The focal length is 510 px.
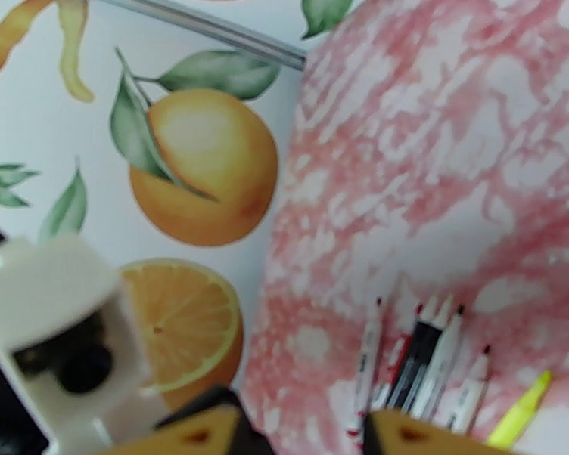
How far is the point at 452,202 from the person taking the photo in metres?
0.399

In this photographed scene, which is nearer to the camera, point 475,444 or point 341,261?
point 475,444

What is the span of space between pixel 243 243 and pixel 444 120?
49.9 centimetres

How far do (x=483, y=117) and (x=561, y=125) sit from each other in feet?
0.293

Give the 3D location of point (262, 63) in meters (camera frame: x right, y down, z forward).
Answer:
(-0.042, -0.309, 0.920)

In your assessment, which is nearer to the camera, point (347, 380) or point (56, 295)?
point (56, 295)

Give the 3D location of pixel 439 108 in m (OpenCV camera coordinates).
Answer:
(0.145, -0.110, 0.447)

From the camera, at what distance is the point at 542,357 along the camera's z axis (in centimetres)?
27.3

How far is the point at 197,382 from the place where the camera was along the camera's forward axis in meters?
0.810

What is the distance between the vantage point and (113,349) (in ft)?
0.417

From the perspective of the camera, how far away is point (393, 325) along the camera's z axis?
43.1 cm

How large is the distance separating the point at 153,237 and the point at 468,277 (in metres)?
0.573

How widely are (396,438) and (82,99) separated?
0.832 meters

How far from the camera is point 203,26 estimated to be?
85.7 cm

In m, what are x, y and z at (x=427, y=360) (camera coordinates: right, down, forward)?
(0.105, 0.101, 0.359)

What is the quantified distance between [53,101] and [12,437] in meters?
0.706

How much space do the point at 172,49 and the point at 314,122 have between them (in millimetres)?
315

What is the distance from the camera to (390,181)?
1.637ft

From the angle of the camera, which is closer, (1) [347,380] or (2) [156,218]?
(1) [347,380]

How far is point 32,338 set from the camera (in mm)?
104

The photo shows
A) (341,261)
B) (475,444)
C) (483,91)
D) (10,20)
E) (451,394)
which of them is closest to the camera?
(475,444)

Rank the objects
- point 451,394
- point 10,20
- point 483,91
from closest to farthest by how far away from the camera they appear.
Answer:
point 451,394, point 483,91, point 10,20

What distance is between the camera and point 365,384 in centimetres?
43.1
